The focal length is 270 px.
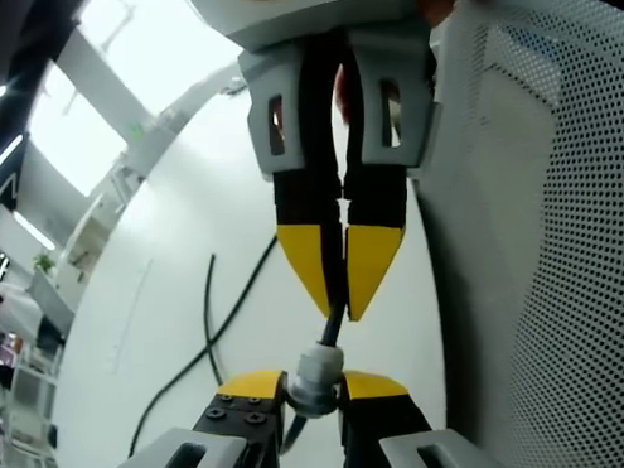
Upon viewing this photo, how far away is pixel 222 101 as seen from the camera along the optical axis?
4.468 feet

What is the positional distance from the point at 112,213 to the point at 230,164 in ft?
8.804

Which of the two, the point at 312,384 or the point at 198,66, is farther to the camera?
the point at 198,66

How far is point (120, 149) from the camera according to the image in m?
2.313

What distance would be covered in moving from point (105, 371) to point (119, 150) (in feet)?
9.503

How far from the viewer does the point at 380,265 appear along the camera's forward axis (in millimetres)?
97

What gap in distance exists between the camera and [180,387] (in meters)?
0.281

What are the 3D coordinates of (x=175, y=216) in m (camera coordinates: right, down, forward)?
(-0.341, -0.049, 0.608)

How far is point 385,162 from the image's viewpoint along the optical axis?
0.294 ft

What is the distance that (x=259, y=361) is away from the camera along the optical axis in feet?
0.849

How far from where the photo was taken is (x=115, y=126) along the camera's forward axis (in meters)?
2.014

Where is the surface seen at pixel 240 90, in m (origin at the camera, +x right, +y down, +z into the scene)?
(-0.385, -0.787, 1.267)

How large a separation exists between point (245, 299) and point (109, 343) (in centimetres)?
42.6

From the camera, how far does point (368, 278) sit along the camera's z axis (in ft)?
0.330

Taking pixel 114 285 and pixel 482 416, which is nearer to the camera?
pixel 482 416

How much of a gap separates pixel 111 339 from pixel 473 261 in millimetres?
675

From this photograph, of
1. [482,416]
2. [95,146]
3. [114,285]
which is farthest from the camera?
[95,146]
